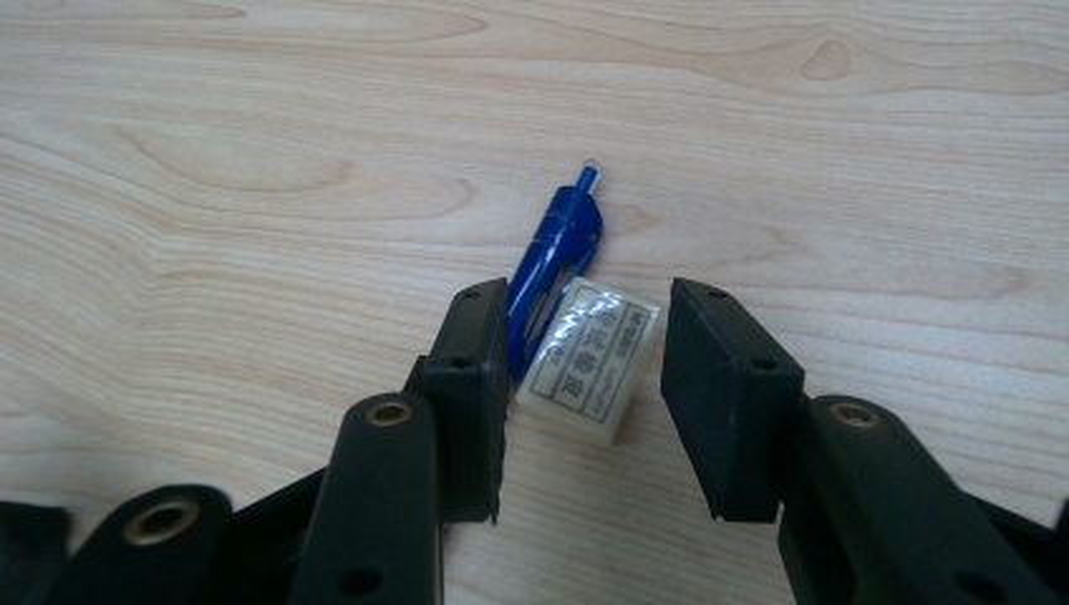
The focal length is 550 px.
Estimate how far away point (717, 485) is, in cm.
8.0
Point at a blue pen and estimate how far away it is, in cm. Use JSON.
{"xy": [566, 240], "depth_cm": 13.4}
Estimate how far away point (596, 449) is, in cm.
12.4
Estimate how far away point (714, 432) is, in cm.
8.1
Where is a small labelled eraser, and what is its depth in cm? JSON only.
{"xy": [576, 389], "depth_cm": 11.7}
